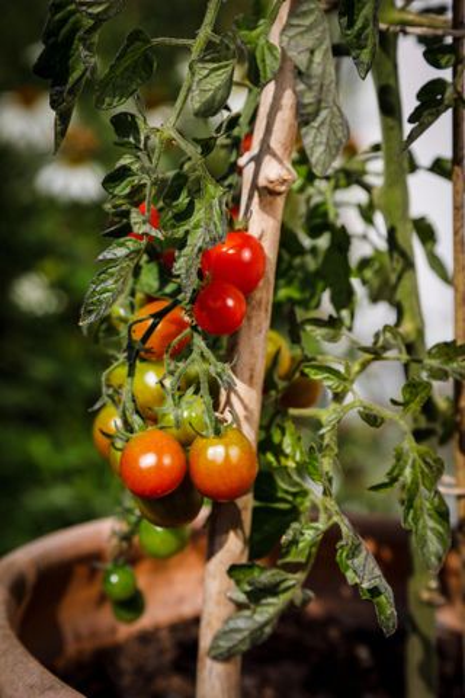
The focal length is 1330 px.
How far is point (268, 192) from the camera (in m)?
0.572
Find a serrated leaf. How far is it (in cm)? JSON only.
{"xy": [366, 576], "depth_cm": 53.4}
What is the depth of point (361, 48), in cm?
49.6
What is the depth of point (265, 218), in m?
0.577
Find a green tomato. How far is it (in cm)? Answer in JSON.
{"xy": [148, 387], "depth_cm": 58.4}
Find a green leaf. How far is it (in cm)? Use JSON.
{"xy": [426, 506], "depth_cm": 56.9}
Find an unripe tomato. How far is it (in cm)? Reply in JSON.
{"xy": [223, 466], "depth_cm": 53.6}
